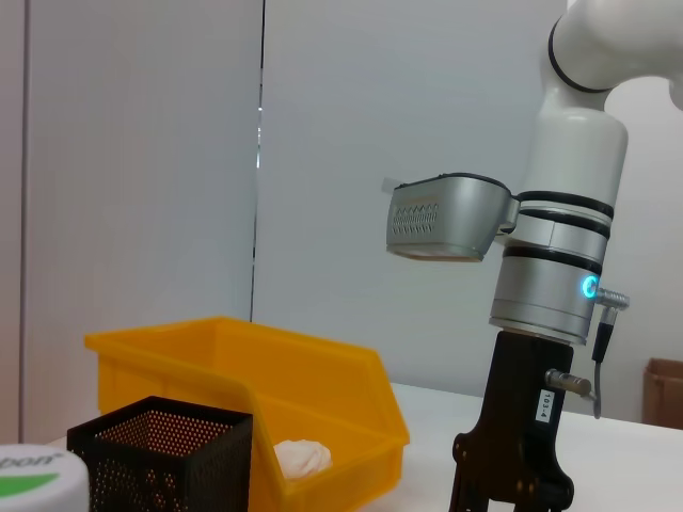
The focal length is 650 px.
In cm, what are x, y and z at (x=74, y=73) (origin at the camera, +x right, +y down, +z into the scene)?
(-24.2, -17.4, 61.3)

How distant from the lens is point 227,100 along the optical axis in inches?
33.90

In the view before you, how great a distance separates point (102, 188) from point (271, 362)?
25.5 centimetres

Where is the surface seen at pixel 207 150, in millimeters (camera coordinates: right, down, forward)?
(-160, -137, 826)

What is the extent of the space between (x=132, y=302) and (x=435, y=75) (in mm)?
482

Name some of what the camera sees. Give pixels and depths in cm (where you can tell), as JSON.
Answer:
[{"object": "pen holder", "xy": [161, 447]}, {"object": "paper ball", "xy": [301, 460], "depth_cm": 49.1}]

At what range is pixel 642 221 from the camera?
7.297ft

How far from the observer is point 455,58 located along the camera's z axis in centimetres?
85.4

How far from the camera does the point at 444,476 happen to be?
57.5 centimetres

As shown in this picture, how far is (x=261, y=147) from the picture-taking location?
3.100 ft

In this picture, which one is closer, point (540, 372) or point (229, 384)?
point (540, 372)

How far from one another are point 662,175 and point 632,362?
0.65 m

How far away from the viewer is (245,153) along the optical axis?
3.005 ft

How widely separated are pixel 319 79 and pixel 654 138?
1681mm

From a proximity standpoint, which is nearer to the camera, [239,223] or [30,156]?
[30,156]

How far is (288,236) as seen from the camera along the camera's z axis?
0.94 metres

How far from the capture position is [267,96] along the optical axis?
93.8cm

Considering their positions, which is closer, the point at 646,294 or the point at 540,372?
the point at 540,372
